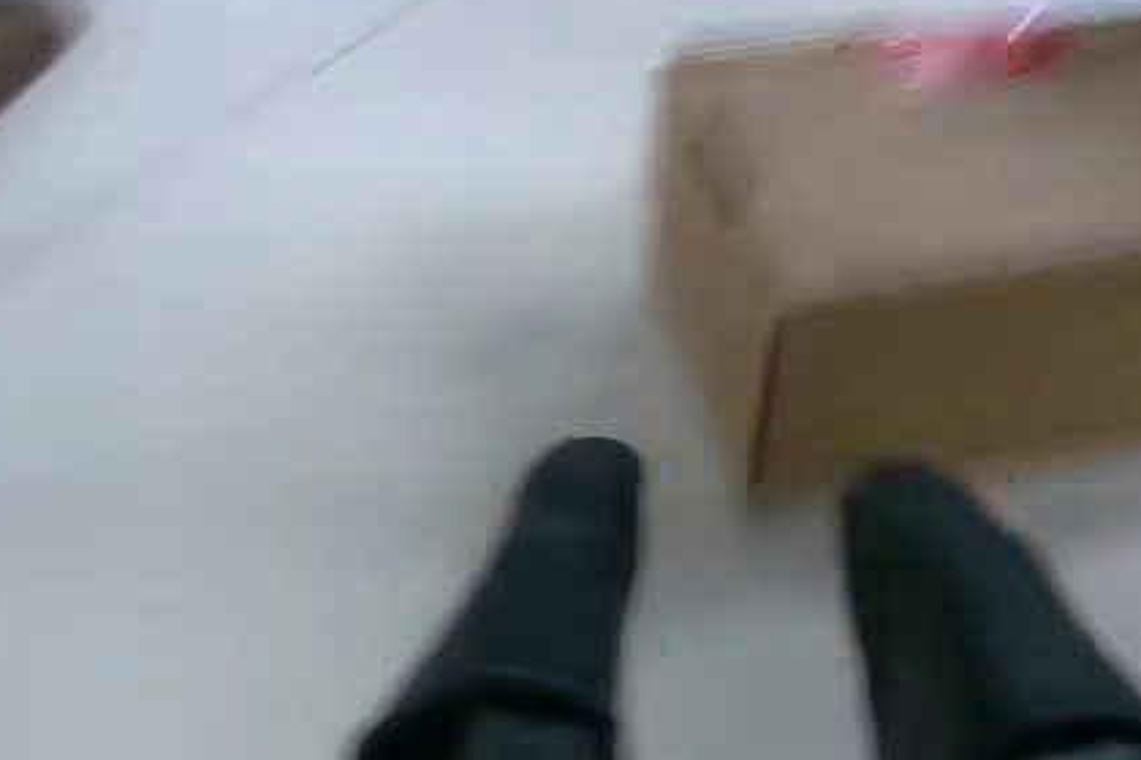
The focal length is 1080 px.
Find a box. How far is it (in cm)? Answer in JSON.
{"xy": [1123, 248], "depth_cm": 19.8}
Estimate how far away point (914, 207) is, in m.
0.20
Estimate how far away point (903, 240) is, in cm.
19.4
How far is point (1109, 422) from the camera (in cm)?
22.9
